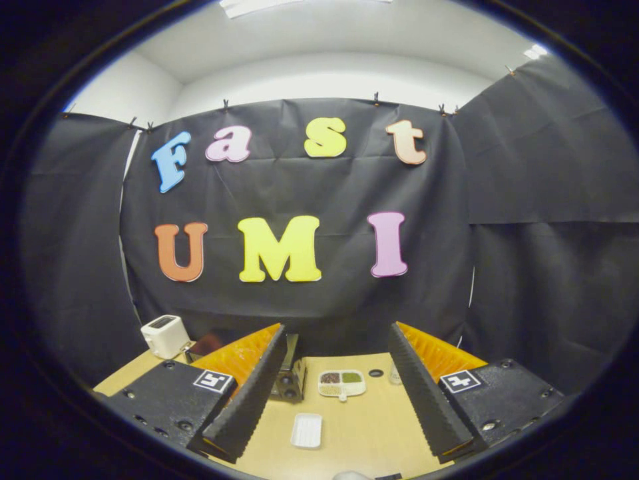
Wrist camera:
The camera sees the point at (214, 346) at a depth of 0.557 m.
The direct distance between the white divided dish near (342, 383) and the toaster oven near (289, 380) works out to 0.244 m.
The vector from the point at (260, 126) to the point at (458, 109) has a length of 1.097 m.
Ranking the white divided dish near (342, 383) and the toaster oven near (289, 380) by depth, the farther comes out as the white divided dish.
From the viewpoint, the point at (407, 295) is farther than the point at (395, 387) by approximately 0.353 m.
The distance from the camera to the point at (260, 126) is 0.890 m.
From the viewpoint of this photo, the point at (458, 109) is 0.790 m away.
